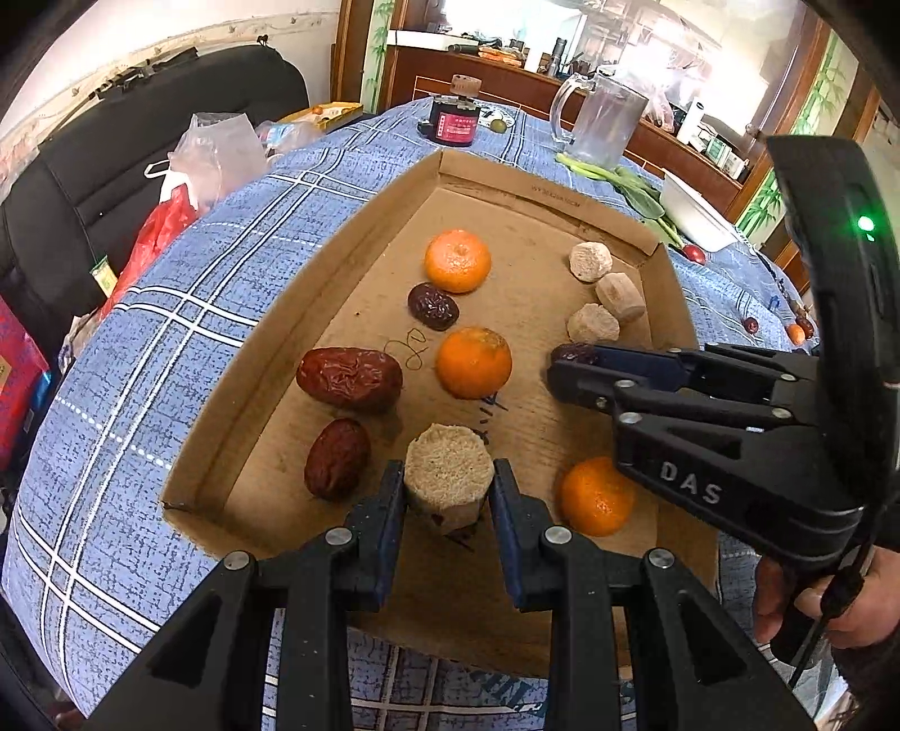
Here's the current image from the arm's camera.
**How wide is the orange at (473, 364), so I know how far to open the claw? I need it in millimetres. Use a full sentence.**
The real-world width of the orange at (473, 364) is close to 32 millimetres.

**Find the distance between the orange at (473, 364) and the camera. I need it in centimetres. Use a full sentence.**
Looking through the camera, the orange at (473, 364) is about 13.8 centimetres away.

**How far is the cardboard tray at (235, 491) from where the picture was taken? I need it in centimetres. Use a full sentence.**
The cardboard tray at (235, 491) lies at roughly 11.6 centimetres from the camera.

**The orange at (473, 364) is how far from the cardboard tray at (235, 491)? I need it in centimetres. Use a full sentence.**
In the real scene, the cardboard tray at (235, 491) and the orange at (473, 364) are separated by 11.1 centimetres, point to point.

